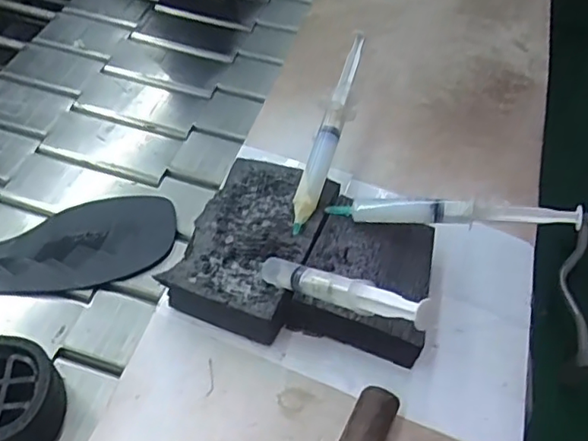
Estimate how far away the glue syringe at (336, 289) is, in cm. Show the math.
Endpoints: (261, 267), (431, 317)
Real size: about 10.2 cm
Size in the image = sqrt((431 - 261)^2 + (317 - 267)^2) = 177 px
Focal length: about 600 px
Distance = focal length * real size / size in the image = 600 * 10.2 / 177 = 34.6 cm
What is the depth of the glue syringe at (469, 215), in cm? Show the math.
Endpoints: (326, 207), (582, 217)
Real size: about 17.4 cm
Size in the image = sqrt((582 - 326)^2 + (217 - 207)^2) = 256 px
Distance = focal length * real size / size in the image = 600 * 17.4 / 256 = 40.8 cm
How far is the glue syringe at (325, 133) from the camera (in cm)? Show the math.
Endpoints: (364, 42), (292, 234)
Real size: about 15.0 cm
Size in the image = sqrt((364 - 292)^2 + (234 - 42)^2) = 205 px
Distance = focal length * real size / size in the image = 600 * 15.0 / 205 = 43.9 cm
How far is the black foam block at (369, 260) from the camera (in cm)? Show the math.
Endpoints: (424, 224), (378, 356)
Real size: about 9.6 cm
Size in the image = sqrt((424 - 378)^2 + (356 - 224)^2) = 140 px
Distance = focal length * real size / size in the image = 600 * 9.6 / 140 = 41.1 cm
